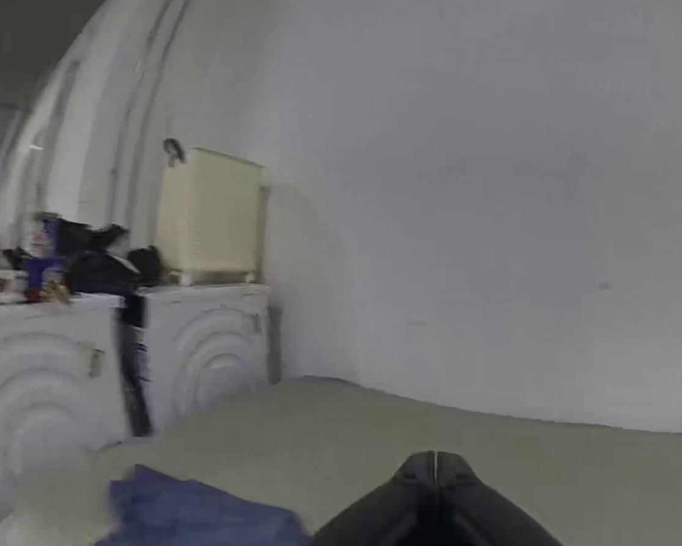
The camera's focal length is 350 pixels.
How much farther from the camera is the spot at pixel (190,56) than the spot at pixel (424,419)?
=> 717 mm.
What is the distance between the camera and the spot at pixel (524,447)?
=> 749 mm.
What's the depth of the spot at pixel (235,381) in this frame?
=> 1214 mm.
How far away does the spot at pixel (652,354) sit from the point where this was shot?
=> 770 mm.
